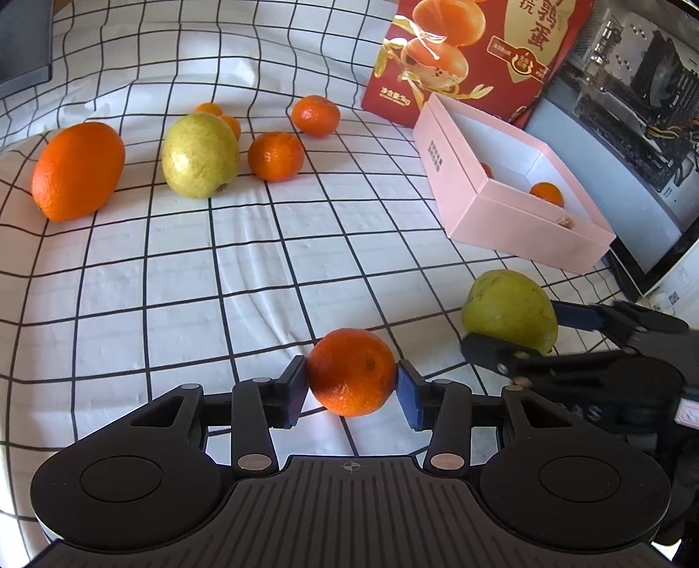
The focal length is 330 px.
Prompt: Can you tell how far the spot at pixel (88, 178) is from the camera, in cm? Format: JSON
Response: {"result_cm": 15.8}

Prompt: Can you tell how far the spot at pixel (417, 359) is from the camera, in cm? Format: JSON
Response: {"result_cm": 19.4}

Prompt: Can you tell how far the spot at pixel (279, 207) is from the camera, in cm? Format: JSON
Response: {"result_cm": 24.1}

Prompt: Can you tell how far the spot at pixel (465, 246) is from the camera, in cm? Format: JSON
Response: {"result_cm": 27.7}

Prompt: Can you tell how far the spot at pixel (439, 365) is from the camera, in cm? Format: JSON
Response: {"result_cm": 19.6}

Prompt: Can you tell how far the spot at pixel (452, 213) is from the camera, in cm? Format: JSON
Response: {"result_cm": 27.0}

